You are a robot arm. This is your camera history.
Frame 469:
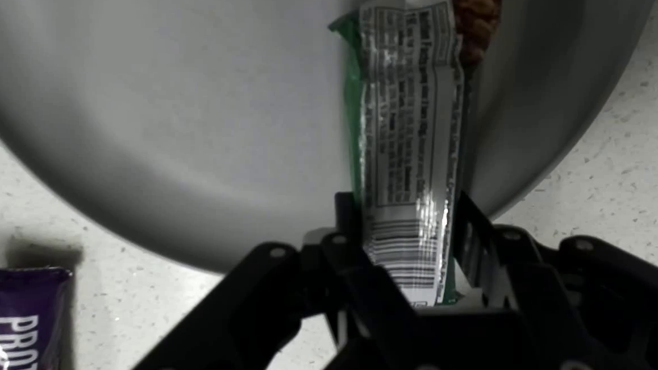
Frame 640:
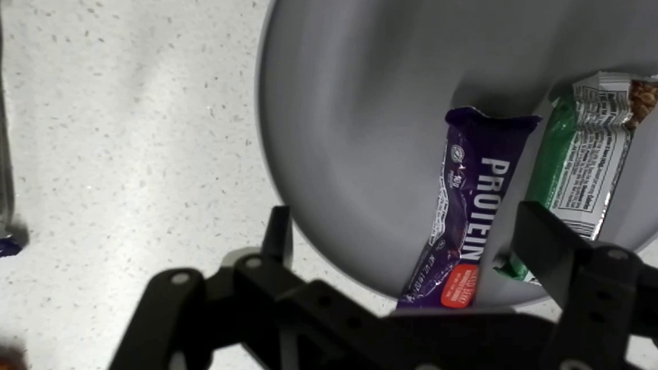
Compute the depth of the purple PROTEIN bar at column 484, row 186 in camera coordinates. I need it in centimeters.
21.6cm
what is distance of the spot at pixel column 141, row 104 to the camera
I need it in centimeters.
22.2cm
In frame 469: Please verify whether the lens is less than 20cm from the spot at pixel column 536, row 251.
yes
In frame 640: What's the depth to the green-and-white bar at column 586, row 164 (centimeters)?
22.4cm
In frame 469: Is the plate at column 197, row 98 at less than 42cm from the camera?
yes
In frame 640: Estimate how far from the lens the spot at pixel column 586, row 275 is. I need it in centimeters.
10.0cm
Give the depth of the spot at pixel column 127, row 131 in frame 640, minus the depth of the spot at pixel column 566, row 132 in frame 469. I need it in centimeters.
5.2cm
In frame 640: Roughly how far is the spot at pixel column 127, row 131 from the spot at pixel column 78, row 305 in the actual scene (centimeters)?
12.4cm
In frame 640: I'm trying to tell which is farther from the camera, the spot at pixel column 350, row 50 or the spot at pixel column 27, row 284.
the spot at pixel column 27, row 284
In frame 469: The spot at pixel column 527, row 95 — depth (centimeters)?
17.6cm
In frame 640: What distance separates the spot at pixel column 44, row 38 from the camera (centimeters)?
20.6cm
